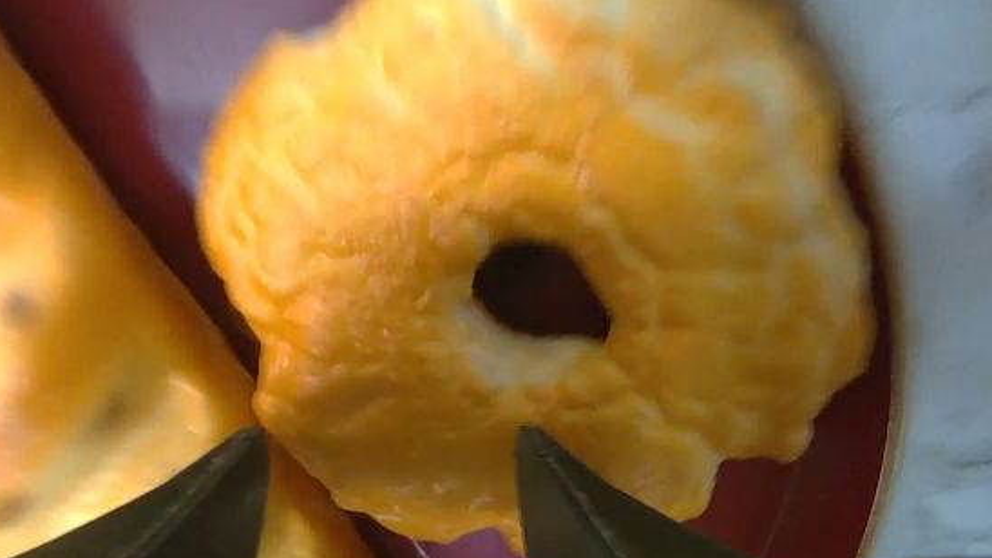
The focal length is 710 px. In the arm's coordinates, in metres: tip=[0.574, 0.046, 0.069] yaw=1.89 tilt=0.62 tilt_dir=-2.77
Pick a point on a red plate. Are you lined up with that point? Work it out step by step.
Red plate: at (136, 11)
Spot straight below the gripper: (388, 444)
Gap right in the picture ≈ -0.061 m
Gap up in the picture ≈ 0.093 m
Picture right, in the arm's axes = (cos(yaw), sin(yaw)) = (cos(1.89), sin(1.89)) = (-0.314, 0.949)
Picture up, in the arm's axes = (-sin(yaw), cos(yaw)) = (-0.949, -0.314)
Move = gap right × picture right + gap up × picture up = -0.061 × (-0.314, 0.949) + 0.093 × (-0.949, -0.314) = (-0.069, -0.087) m
New position = tip + move = (0.574, 0.046) + (-0.069, -0.087) = (0.505, -0.041) m
Length of the move = √((-0.069)² + (-0.087)²) = 0.111 m
Lined up (within 0.02 m)? 0.111 ≥ 0.02, so no
